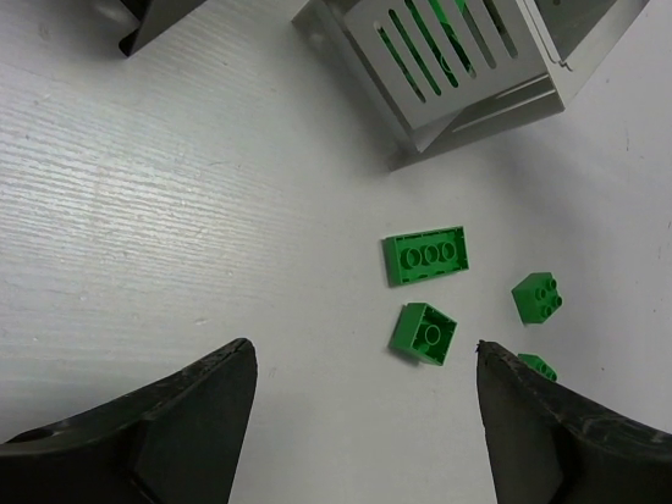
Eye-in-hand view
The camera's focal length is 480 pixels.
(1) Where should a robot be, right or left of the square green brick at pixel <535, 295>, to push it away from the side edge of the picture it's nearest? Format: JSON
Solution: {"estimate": "right"}
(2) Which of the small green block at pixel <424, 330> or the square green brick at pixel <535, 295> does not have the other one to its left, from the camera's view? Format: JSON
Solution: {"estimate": "the small green block"}
